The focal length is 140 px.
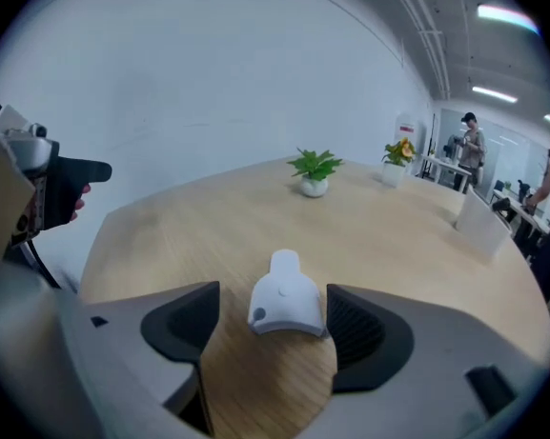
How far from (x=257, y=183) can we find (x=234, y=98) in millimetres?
559

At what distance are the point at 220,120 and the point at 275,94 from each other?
355mm

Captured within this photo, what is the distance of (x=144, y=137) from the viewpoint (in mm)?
454

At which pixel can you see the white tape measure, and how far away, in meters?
(287, 300), 0.105 meters

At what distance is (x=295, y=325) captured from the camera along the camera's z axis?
3.68 inches

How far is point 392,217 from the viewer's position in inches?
9.23

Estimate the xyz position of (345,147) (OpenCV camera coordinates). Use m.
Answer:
(0.637, -0.642, 1.128)

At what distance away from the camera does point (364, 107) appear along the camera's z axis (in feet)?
3.370

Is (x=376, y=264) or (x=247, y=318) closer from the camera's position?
(x=247, y=318)

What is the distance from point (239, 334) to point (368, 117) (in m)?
1.804

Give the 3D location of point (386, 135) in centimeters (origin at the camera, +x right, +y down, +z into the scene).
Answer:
(145.5, -106.3, 141.8)

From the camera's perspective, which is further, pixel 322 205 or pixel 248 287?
pixel 322 205

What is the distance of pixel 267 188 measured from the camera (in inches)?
14.47

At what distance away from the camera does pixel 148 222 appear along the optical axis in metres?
0.246

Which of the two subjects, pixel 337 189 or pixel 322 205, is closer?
pixel 322 205

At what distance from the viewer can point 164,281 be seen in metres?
0.138

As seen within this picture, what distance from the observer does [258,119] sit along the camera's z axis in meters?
0.690

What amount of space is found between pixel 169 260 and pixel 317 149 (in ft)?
3.655
